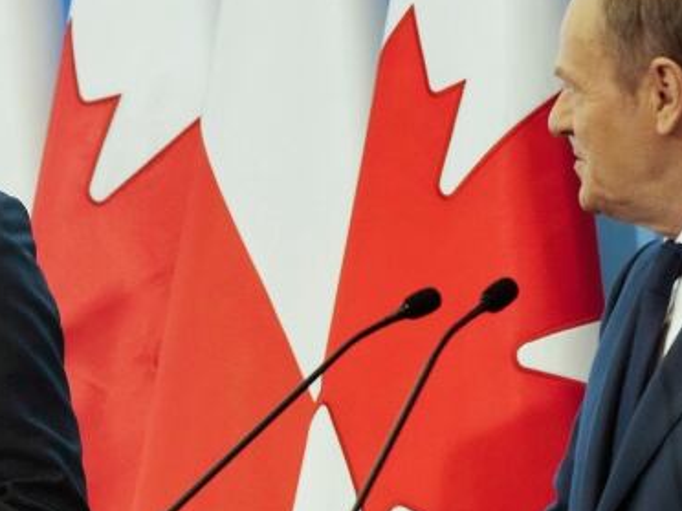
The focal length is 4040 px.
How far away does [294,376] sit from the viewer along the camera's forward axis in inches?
253

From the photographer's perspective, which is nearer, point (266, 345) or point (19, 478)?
point (19, 478)

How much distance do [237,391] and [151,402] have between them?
0.29 meters

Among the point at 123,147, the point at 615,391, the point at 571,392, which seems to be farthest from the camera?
the point at 123,147

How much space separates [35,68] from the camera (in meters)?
7.24

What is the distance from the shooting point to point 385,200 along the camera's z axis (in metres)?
6.25

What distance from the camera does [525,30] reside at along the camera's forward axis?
608cm

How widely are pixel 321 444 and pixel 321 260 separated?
1.22 feet

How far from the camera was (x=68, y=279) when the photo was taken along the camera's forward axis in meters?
6.90

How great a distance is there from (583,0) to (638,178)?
23 cm

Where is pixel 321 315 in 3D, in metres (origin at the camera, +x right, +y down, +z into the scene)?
(-0.03, 0.10, 6.48)

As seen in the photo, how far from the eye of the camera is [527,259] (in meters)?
5.99

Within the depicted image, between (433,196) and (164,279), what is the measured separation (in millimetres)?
823

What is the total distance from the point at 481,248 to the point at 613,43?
61.6 inches

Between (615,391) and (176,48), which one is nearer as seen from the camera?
(615,391)

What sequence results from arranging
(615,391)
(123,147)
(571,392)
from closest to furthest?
1. (615,391)
2. (571,392)
3. (123,147)

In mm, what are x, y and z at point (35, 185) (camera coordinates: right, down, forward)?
(-543, -124, 7183)

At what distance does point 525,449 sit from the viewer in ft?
19.4

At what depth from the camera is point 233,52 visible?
666cm

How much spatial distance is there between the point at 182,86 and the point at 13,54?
39 cm

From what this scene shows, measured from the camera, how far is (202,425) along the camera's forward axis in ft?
21.2

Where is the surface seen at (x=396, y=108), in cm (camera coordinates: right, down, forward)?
(9, -23, 626)

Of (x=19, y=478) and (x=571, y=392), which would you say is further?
(x=571, y=392)
